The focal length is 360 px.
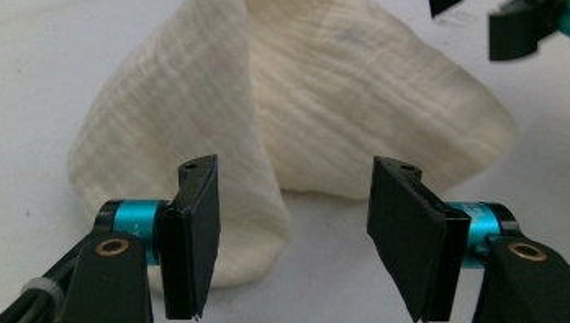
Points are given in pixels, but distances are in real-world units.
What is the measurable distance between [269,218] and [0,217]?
0.127 meters

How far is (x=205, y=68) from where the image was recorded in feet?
0.447

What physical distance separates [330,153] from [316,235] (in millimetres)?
41

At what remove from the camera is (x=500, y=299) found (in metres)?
0.065

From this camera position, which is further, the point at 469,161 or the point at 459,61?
the point at 459,61

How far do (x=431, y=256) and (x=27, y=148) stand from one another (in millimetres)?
208

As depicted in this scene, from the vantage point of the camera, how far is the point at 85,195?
156mm

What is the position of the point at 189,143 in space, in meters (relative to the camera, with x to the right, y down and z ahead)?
(-0.038, -0.007, 0.137)

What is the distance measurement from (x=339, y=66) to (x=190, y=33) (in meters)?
0.065

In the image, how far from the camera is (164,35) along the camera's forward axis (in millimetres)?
143

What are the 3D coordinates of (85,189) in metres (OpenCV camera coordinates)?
(-0.091, 0.013, 0.156)

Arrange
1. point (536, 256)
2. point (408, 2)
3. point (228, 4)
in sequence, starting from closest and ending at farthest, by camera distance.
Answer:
point (536, 256) < point (228, 4) < point (408, 2)

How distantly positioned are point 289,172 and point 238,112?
47 mm

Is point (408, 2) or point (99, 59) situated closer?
point (99, 59)

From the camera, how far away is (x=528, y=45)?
13.7 cm

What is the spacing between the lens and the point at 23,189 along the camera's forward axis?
0.555 ft

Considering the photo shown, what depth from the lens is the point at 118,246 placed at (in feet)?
0.211

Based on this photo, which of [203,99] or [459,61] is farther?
[459,61]

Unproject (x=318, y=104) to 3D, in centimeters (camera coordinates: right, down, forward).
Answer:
(1.5, -2.6, 16.2)

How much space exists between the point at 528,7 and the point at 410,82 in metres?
0.046

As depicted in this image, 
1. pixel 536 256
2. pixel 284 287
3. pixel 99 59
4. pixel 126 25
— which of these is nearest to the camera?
pixel 536 256

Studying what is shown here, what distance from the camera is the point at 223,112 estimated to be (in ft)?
0.455

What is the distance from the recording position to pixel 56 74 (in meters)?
0.231
